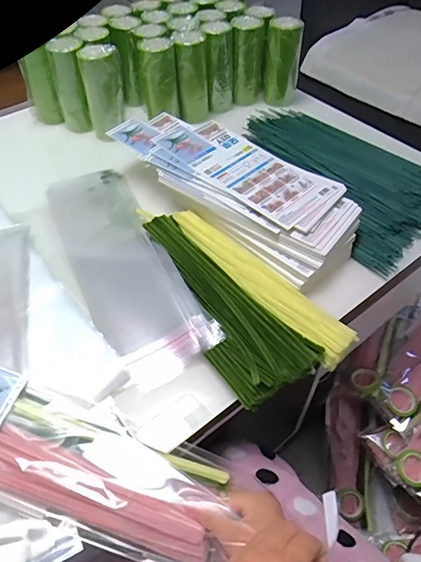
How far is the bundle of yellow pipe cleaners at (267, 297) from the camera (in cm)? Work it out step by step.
Edge pixels: (188, 210), (344, 356)
Real size ≈ 28.2 cm
Size in pixels = √((344 - 188)² + (356 - 210)²) = 214 px
Focal length ≈ 430 px
Distance = focal length × real size / size in pixels = 430 × 28.2 / 214 = 56.7 cm
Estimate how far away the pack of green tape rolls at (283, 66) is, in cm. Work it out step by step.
Edge pixels: (287, 16), (275, 106)
Real size ≈ 17.7 cm
Size in pixels = √((287 - 275)² + (106 - 16)²) = 91 px
Distance = focal length × real size / size in pixels = 430 × 17.7 / 91 = 83.6 cm
